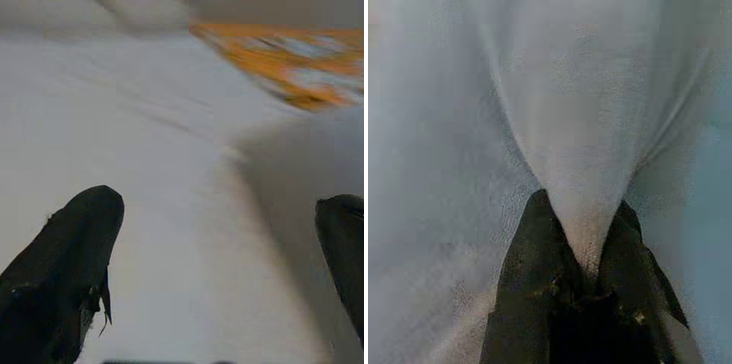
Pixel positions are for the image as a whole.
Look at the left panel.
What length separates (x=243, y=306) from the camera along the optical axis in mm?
287

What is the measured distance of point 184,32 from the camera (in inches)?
36.42

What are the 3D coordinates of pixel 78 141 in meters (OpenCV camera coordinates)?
(-0.154, -0.059, 0.466)

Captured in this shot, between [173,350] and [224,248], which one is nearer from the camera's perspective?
[173,350]

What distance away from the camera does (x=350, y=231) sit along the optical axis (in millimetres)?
81

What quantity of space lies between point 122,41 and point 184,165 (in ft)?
1.81

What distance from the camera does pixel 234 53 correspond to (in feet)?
2.73

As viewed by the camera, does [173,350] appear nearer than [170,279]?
Yes

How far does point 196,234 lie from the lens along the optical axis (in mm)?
350

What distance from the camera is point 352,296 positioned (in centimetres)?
7.9

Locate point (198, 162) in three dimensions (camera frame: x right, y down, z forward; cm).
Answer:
(2.4, -2.8, 45.9)

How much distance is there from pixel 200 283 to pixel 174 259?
3.7cm

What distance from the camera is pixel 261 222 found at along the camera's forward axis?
373mm

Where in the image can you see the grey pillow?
(355,159)

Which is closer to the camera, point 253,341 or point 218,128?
point 253,341

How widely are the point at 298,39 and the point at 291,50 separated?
0.440 ft

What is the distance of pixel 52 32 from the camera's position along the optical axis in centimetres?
84.8

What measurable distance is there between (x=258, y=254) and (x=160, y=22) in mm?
816
